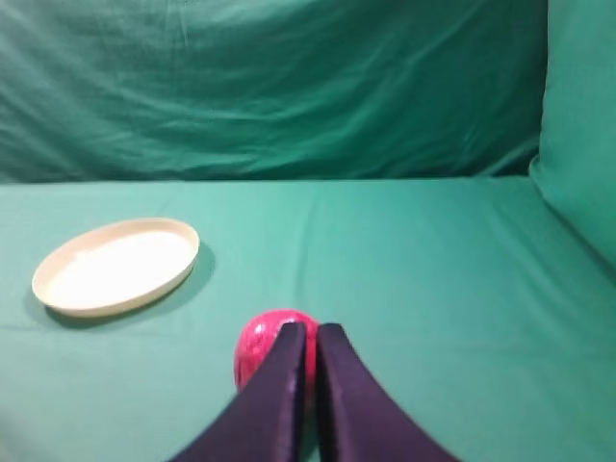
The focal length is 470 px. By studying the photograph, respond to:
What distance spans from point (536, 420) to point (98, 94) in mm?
759

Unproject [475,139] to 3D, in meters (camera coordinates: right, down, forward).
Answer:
(0.255, -0.127, 0.719)

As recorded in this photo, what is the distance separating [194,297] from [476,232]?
0.34 m

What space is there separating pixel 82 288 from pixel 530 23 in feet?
2.15

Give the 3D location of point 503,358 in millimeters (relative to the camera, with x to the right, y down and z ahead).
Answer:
(167, 115, 406)

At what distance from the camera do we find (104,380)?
43.1 centimetres

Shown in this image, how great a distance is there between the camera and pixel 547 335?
1.388 feet

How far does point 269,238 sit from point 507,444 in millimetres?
360

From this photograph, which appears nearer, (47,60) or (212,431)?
(212,431)

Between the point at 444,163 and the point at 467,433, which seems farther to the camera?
the point at 444,163

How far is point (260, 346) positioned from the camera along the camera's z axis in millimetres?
345

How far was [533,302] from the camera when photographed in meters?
0.46

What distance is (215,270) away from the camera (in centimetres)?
56.0

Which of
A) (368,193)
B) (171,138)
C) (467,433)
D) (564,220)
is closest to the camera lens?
(467,433)

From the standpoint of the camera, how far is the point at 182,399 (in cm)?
40.3

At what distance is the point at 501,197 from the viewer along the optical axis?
0.64m

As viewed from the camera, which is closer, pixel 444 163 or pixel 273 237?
pixel 273 237

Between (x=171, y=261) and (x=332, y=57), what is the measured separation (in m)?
0.37

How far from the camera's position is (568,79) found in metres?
0.57

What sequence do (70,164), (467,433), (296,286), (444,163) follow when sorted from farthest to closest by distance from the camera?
(70,164)
(444,163)
(296,286)
(467,433)

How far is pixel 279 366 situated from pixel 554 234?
546 mm

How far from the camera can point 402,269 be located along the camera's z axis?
526 millimetres

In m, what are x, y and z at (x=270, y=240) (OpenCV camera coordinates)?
(-0.046, 0.022, 0.607)
